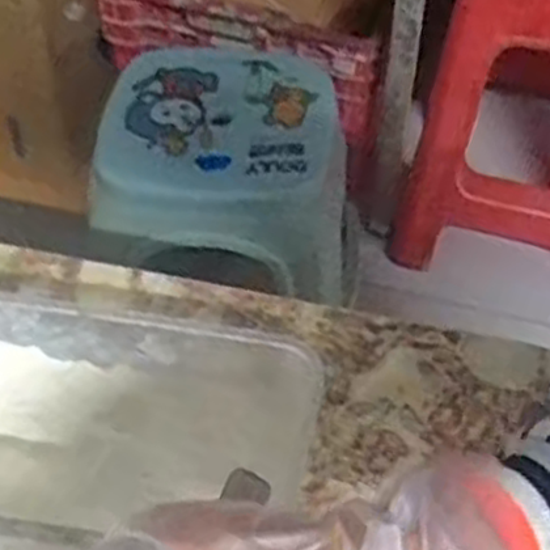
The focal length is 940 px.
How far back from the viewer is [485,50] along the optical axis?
1036mm

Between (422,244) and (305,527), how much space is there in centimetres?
97.9

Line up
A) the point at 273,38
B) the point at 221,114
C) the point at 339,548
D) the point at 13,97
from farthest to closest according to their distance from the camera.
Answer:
the point at 13,97 → the point at 273,38 → the point at 221,114 → the point at 339,548

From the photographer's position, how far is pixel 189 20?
3.844ft

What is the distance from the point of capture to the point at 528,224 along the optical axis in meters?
1.166

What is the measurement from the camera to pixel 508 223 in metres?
1.170

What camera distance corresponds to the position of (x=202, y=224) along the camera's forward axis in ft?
3.162

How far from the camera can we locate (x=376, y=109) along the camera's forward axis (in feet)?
3.776

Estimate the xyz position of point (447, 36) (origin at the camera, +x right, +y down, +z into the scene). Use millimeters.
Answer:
(194, -269, 1045)

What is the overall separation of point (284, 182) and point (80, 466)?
50.8 cm

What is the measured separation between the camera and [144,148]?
39.15 inches

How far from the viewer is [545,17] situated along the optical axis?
3.218 feet

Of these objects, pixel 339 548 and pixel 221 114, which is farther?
pixel 221 114

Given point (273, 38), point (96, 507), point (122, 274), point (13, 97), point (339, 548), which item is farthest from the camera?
point (13, 97)

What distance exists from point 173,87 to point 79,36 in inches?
9.97

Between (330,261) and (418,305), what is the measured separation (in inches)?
11.90

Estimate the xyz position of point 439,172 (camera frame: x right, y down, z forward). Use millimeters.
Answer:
(206, -129, 1170)

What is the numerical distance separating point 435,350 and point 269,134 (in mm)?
492

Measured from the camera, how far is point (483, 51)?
1.039m

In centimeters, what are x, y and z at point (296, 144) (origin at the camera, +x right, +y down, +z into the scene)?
(2.3, -13.9, 99.8)

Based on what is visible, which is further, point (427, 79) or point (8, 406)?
point (427, 79)

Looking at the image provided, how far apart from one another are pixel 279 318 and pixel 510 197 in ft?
2.097
